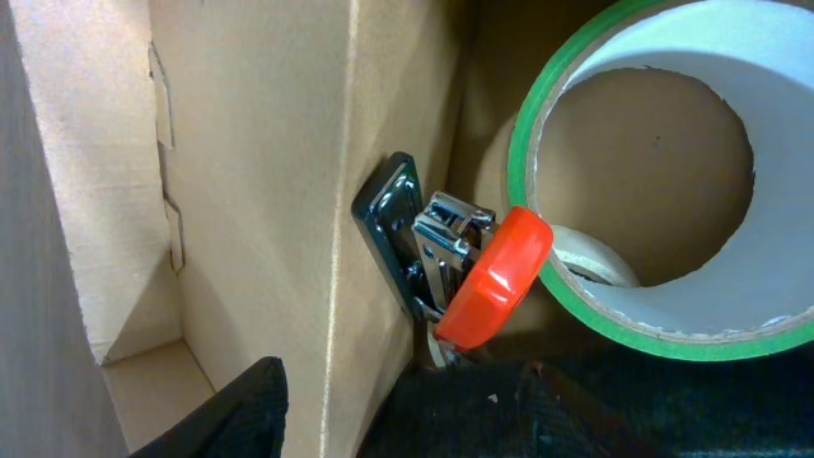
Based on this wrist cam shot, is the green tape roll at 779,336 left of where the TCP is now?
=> No
